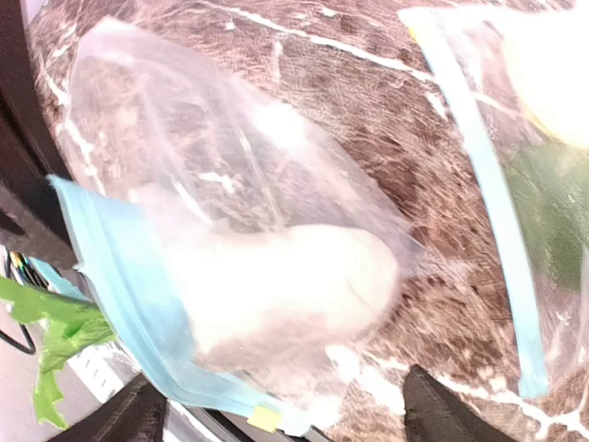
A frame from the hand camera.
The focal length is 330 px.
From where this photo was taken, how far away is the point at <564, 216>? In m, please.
approx. 0.107 m

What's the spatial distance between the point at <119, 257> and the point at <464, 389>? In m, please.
approx. 0.198 m

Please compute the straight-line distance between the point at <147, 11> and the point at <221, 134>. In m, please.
approx. 0.151 m

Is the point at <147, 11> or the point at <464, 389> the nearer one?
the point at <464, 389>

